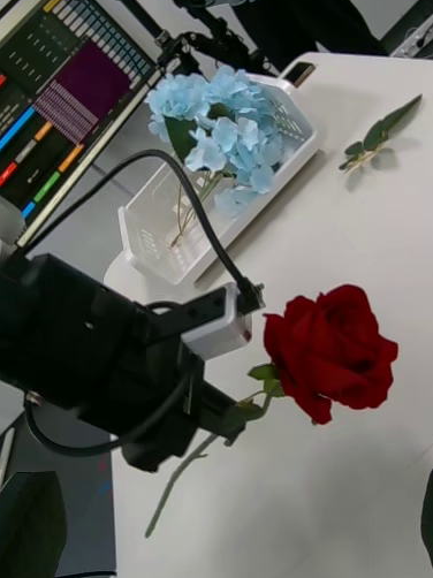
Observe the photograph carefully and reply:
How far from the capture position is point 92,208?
2464 mm

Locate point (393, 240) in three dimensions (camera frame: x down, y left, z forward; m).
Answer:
(-0.054, -0.193, 0.484)

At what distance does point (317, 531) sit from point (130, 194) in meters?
2.26

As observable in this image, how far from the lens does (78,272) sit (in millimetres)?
308

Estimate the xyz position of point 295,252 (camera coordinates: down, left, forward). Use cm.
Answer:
(-4.9, -10.6, 60.5)

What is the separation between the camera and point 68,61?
1853 millimetres

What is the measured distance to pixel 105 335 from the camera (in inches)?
11.52

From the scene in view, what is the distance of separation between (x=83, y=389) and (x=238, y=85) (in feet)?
1.91

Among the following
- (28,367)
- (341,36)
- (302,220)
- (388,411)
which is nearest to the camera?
(28,367)

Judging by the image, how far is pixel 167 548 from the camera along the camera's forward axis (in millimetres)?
490

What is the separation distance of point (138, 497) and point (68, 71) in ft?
5.99

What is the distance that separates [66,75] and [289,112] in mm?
1526

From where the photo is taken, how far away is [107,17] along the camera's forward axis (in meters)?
1.88

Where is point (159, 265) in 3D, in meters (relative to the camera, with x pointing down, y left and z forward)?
(-0.040, 0.094, 0.759)

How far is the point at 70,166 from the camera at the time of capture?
198.1 centimetres

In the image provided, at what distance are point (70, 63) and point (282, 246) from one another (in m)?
1.67

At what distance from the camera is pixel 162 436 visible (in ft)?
0.98

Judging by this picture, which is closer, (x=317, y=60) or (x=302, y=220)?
(x=302, y=220)

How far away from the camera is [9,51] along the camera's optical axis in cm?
172.9

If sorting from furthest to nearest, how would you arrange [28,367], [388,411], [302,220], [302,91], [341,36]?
1. [341,36]
2. [302,91]
3. [302,220]
4. [388,411]
5. [28,367]

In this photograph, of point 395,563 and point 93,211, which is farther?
point 93,211

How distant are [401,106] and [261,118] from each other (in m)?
0.22

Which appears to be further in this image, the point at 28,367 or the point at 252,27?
the point at 252,27
